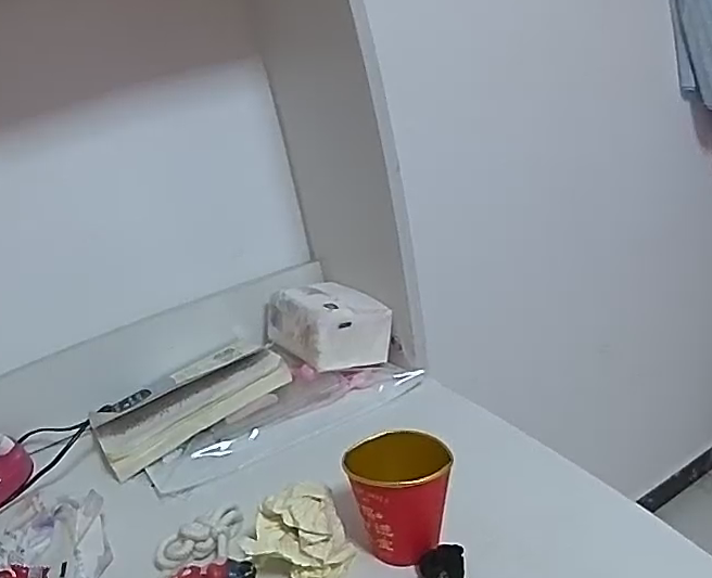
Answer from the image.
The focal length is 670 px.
Tell me the distance between the camera and pixel x=99, y=397. (in cm)

70.8 cm

Tell me which of pixel x=315, y=126 and pixel x=534, y=413 sits nearer to the lens.

pixel x=315, y=126

Under 100 cm from the camera, pixel x=168, y=512? Answer yes or no.

yes

Checking: how far is pixel x=411, y=40 from my camera right now? (in cm)

86.3 cm

Estimate the distance from the camera to pixel x=110, y=261. (in cm)

70.6 cm

Is the camera more than 90 cm away from pixel x=325, y=444? Answer yes or no.

no

